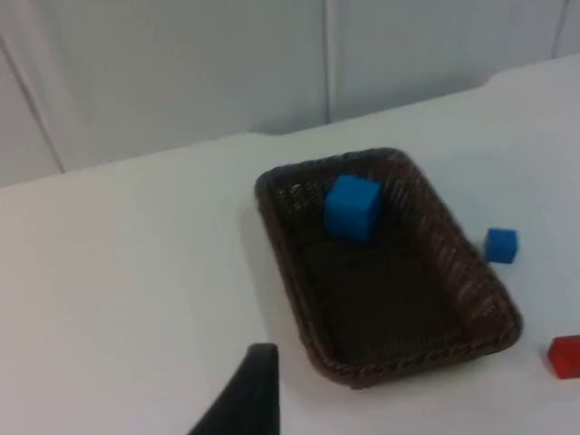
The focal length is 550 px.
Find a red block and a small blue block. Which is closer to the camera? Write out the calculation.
Red block: pixel (565, 349), depth ~ 50.7 cm
Small blue block: pixel (500, 240), depth ~ 60.5 cm
Compare the depths: 50.7 < 60.5
Answer: red block
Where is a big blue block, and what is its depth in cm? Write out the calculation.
Pixel: (353, 201)
Opposite edges: (345, 239), (358, 177)
Size in pixels = sqrt((358 - 345)**2 + (239 - 177)**2) = 63 px
Physical size ~ 7.1 cm
Depth = focal length * physical size / size in pixels = 550 * 7.1 / 63 = 62.0 cm
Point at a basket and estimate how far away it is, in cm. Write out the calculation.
Pixel: (408, 303)
Opposite edges: (287, 291), (463, 235)
Size in pixels = sqrt((463 - 287)**2 + (291 - 235)**2) = 185 px
Physical size ~ 19.0 cm
Depth = focal length * physical size / size in pixels = 550 * 19.0 / 185 = 56.5 cm
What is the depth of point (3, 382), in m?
0.545
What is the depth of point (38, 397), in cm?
53.2
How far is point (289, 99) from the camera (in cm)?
81.9
